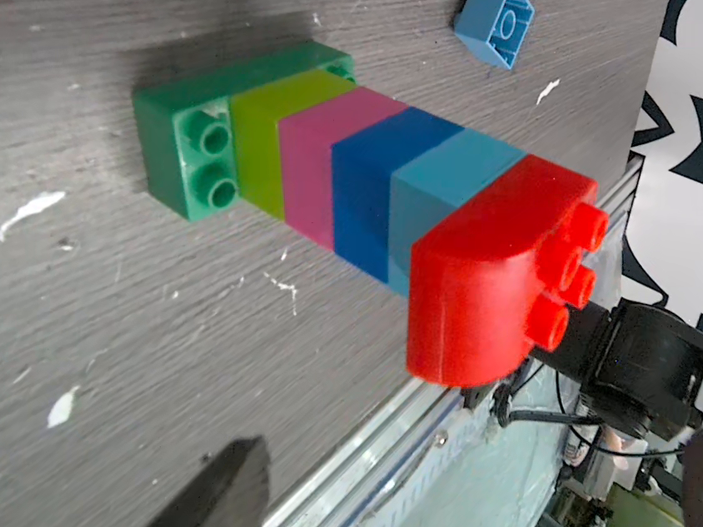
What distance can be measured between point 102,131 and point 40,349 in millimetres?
58

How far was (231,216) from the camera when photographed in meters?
0.20

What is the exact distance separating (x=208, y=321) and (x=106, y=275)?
4.5cm

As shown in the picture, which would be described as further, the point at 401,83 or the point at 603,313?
the point at 603,313

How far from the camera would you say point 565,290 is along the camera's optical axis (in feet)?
0.37

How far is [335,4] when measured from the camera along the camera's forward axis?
0.19 metres

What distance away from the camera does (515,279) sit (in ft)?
0.35

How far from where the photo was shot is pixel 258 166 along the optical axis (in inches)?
6.31

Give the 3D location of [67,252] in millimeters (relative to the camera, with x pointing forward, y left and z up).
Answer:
(168, 72, 5)

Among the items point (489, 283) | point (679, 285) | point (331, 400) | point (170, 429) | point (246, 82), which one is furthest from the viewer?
point (679, 285)

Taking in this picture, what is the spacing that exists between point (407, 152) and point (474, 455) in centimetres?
45.2

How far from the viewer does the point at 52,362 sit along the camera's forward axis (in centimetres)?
18.0

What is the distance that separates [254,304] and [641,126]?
2.002 feet

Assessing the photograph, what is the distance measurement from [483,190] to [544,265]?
0.02 m

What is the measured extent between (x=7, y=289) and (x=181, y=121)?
0.06 meters

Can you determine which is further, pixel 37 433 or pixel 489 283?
pixel 37 433

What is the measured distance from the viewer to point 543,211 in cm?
11.3

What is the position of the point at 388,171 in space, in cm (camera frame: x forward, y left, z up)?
(12.7, -0.9, 2.0)

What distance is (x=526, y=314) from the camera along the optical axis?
11.4cm

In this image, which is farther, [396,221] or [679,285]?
[679,285]

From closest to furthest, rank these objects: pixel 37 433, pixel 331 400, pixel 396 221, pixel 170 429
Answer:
pixel 396 221 → pixel 37 433 → pixel 170 429 → pixel 331 400

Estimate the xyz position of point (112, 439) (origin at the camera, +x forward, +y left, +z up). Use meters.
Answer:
(0.209, 0.071, -0.049)

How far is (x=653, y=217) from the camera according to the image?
684 millimetres
